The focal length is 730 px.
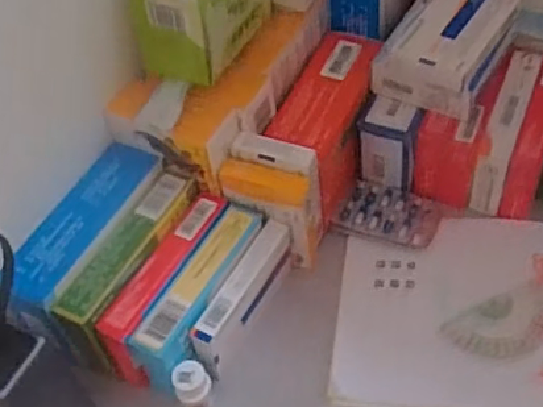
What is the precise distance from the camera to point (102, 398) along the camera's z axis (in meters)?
0.568

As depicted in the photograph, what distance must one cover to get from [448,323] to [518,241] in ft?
0.325

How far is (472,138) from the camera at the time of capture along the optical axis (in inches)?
23.46

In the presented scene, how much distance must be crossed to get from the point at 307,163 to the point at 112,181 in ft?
0.497

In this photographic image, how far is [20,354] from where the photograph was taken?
0.468m

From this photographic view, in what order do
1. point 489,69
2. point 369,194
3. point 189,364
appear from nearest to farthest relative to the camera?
point 189,364 → point 489,69 → point 369,194

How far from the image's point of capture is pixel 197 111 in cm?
56.1

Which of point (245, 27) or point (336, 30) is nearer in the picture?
point (245, 27)

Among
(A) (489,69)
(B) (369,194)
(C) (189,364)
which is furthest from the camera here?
(B) (369,194)

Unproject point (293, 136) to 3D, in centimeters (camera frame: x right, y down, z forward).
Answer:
(1.8, -5.5, 59.5)

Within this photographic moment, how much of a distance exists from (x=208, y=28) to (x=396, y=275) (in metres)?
0.253

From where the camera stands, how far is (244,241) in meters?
0.567

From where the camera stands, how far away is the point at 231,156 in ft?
1.877

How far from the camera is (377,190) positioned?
25.88 inches

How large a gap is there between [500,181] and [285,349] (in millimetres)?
226

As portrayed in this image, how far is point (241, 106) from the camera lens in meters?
0.571

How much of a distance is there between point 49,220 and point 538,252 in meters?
0.396

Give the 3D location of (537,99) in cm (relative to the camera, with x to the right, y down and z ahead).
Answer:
(22.7, -8.9, 61.7)

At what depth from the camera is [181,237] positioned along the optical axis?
564 millimetres

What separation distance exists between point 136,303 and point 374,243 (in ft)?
0.698

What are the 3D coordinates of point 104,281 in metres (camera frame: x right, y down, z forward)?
(-0.121, 0.056, 0.537)

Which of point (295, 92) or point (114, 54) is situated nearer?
point (114, 54)

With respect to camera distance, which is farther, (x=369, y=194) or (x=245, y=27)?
(x=369, y=194)
